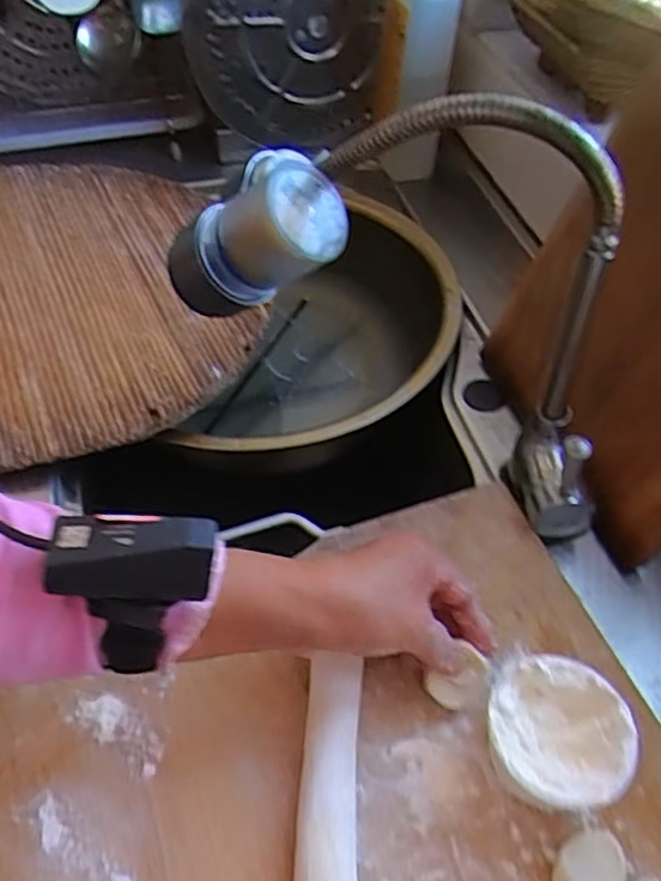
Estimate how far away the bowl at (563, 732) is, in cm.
39.4
